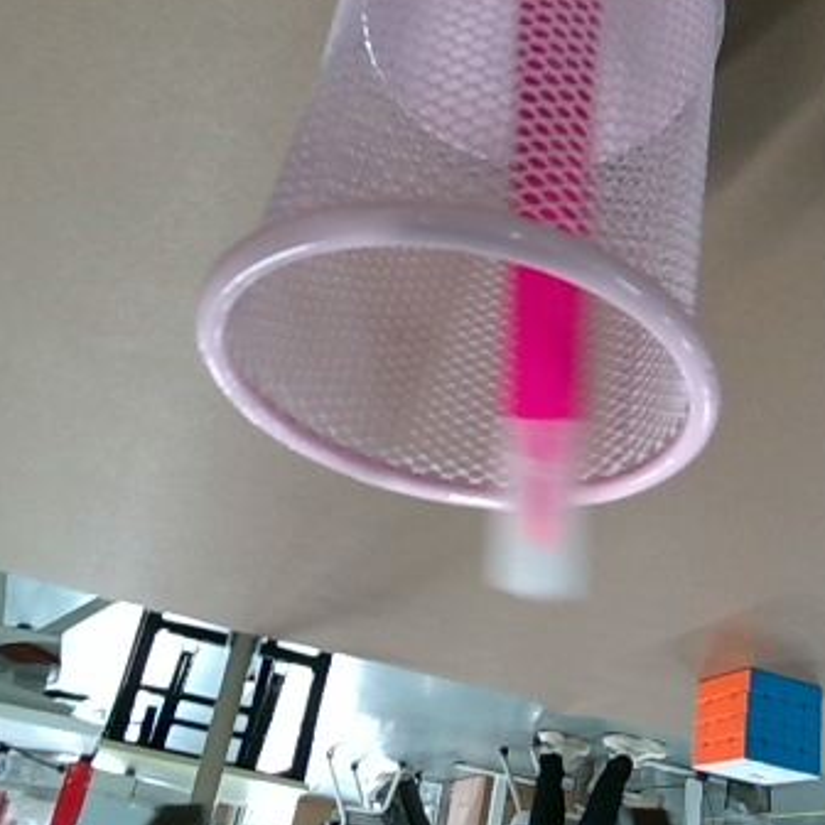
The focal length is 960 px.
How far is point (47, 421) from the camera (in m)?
0.426
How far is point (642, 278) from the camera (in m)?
0.125
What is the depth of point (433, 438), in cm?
20.0
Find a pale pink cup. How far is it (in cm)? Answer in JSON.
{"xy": [398, 281], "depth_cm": 20.5}
